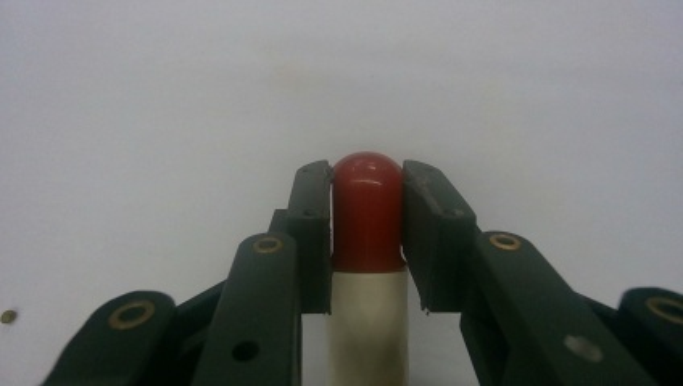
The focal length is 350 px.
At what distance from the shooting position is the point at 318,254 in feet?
0.258

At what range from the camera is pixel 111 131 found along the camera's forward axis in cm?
16.9

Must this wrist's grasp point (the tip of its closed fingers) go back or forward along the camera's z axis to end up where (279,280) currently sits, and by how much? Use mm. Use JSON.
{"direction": "back", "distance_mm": 49}

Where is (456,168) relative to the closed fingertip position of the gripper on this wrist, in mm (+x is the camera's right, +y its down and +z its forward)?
(44, -18, 47)

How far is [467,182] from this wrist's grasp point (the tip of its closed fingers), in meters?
0.066

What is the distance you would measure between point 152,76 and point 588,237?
220 mm

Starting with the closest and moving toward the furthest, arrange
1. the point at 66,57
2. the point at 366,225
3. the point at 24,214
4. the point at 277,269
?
the point at 277,269 < the point at 366,225 < the point at 24,214 < the point at 66,57

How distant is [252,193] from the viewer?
0.157m

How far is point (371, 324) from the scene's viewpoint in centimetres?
9.5

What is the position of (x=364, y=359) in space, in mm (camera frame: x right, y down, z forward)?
(7, 46, 96)

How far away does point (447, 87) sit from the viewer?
0.574 ft

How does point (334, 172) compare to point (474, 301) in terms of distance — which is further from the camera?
point (334, 172)

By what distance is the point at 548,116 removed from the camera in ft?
0.551

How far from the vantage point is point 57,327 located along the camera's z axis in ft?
0.454

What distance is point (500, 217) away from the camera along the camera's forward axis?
151 mm

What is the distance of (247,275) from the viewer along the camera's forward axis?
6.4 cm

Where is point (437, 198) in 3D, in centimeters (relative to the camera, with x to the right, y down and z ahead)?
(2.3, 0.1, 8.4)

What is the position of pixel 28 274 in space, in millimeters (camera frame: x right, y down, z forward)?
(-131, 34, 146)

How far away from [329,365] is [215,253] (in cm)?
7.2

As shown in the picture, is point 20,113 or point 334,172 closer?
point 334,172

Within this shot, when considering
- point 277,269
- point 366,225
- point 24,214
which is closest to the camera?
point 277,269

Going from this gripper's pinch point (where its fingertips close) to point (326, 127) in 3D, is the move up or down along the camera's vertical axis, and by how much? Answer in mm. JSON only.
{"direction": "up", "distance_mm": 38}

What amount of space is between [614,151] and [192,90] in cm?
20.5

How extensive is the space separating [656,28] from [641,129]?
0.066 m

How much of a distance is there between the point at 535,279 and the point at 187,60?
0.617 feet

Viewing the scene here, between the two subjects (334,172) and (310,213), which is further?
(334,172)

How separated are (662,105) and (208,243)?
0.731ft
